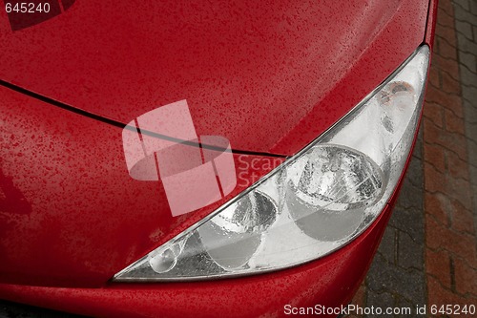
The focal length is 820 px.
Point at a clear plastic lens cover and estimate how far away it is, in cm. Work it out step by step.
Pixel: (306, 195)
Opposite edges: (114, 278), (426, 72)
Span in the image = √((426 − 114)² + (278 − 72)²) = 374 px
Actual span ≈ 62.0 cm
Depth = focal length × actual span / span in the image = 820 × 62.0 / 374 = 135.9 cm
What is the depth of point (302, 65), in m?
1.371
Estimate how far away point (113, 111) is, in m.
1.267
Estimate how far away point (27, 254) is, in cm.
125.9
